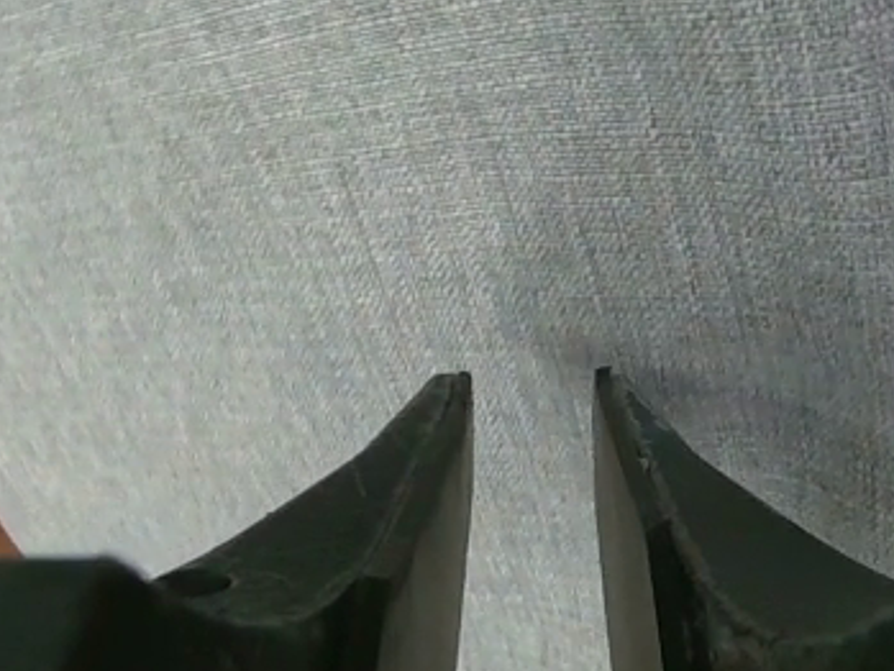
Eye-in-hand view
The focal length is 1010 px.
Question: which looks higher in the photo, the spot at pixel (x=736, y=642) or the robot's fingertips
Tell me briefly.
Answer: In the photo, the robot's fingertips appear higher than the spot at pixel (x=736, y=642).

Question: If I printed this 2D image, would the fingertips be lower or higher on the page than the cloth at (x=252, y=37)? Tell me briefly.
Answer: In the 2D image, the fingertips appear lower than the cloth at (x=252, y=37).

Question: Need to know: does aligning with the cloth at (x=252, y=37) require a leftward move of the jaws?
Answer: Yes.

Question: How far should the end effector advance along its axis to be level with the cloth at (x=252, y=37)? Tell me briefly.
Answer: That'd be 0.042 metres.

